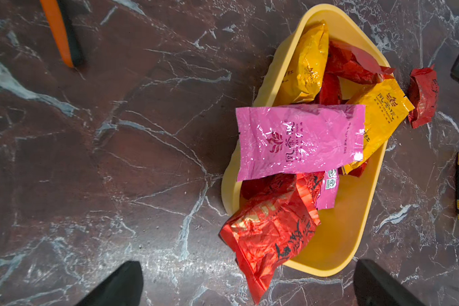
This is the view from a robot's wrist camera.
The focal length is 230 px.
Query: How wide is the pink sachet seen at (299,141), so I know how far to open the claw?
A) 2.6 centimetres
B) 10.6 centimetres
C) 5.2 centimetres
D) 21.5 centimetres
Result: C
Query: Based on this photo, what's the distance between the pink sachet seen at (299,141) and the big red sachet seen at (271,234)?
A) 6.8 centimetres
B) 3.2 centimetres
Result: A
